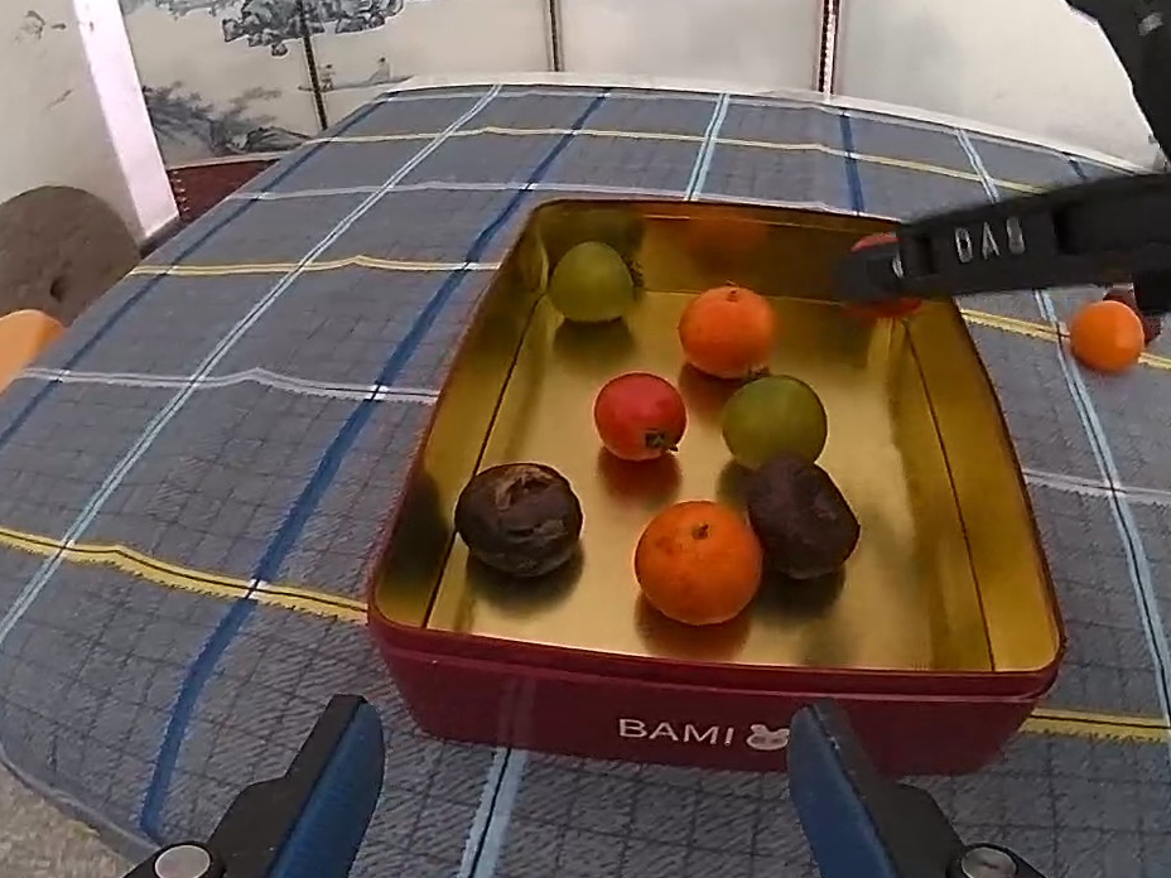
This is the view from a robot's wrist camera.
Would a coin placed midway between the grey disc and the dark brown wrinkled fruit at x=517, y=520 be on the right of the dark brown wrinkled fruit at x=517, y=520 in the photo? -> no
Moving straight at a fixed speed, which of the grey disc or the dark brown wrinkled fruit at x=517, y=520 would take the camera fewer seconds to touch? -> the dark brown wrinkled fruit
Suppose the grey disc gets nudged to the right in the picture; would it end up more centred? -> yes
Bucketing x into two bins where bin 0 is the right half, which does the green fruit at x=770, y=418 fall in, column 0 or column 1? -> column 0
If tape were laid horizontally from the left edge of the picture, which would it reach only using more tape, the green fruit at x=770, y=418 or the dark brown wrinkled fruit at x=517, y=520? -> the green fruit
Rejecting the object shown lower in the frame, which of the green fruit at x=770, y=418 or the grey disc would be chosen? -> the grey disc
